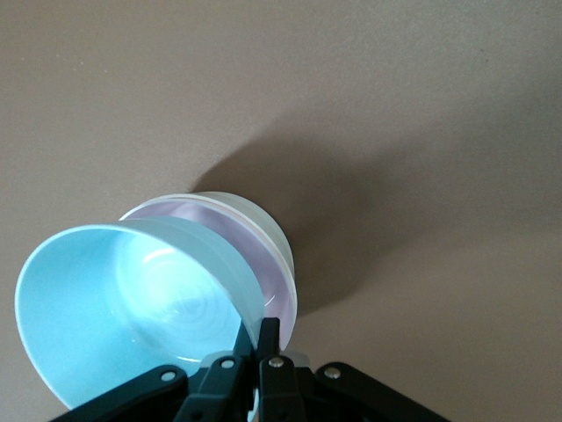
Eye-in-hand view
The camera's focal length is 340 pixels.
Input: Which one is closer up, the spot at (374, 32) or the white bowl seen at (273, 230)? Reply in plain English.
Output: The spot at (374, 32), I think.
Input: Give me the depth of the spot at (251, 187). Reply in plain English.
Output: Depth: 21.4 cm.
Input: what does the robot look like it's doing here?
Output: it seems to be gripping a light blue cup or bowl by its edge, maybe to stack it with or separate it from the whitish one.
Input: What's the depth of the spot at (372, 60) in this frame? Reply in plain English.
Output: Looks like 17.9 cm.
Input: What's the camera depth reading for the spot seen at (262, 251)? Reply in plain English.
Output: The camera is 19.3 cm from the spot seen at (262, 251).
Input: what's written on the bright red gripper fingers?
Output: the gripper fingers are black, not red, and there's no writing visible on them.
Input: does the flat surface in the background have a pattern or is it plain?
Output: mostly plain
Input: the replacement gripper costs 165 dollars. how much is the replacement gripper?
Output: the replacement gripper costs 165 dollars.
